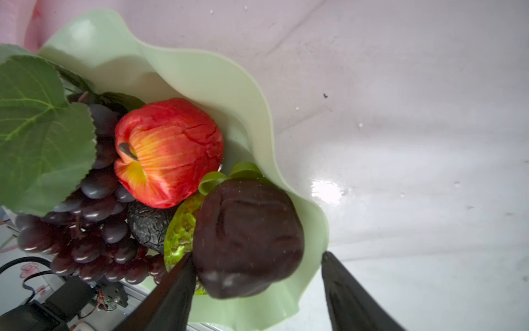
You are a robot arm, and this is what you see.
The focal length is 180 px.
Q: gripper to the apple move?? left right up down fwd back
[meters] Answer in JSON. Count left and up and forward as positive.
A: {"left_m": 0.047, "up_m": 0.046, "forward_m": 0.030}
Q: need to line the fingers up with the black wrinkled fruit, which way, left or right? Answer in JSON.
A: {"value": "left"}
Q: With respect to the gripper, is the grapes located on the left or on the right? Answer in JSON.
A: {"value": "left"}
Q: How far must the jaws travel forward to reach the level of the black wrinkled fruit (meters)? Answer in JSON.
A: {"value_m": 0.050}
